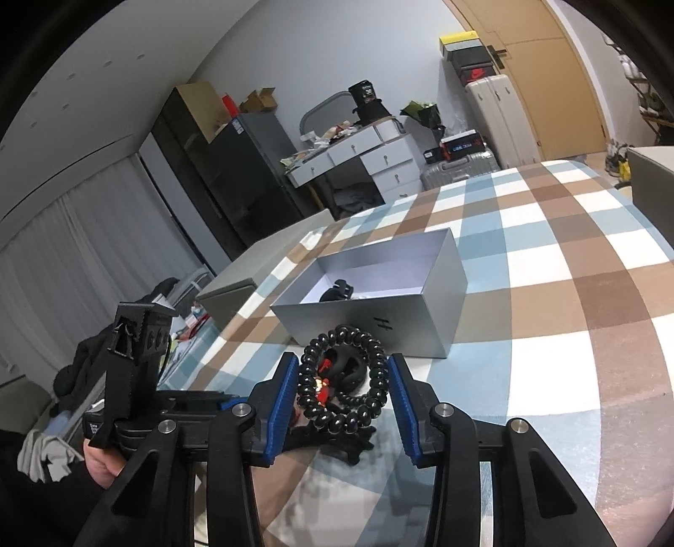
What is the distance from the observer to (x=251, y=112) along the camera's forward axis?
187.6cm

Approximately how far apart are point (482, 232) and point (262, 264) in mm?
458

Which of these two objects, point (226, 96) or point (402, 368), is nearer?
point (402, 368)

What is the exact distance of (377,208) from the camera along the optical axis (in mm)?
657

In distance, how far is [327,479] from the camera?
14.4 centimetres

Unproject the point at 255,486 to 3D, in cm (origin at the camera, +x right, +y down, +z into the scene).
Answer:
(-7.3, 15.8, 15.9)

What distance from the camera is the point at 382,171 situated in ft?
5.325

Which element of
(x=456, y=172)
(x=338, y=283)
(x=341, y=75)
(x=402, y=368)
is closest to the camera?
(x=402, y=368)

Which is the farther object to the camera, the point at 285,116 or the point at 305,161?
the point at 285,116

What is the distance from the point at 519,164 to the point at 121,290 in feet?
12.920

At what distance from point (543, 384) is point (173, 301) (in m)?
1.899

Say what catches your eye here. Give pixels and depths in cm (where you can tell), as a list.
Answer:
- grey box (379, 312): 18.9 cm
- black bead bracelet (343, 385)

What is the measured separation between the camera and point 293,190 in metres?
2.010

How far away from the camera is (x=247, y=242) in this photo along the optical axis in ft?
8.519

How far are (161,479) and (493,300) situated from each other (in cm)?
24.5

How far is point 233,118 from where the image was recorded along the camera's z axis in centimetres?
162.9

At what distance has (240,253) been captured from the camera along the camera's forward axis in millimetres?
2754

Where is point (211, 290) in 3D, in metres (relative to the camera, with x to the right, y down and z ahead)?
(-0.393, -0.006, 0.696)
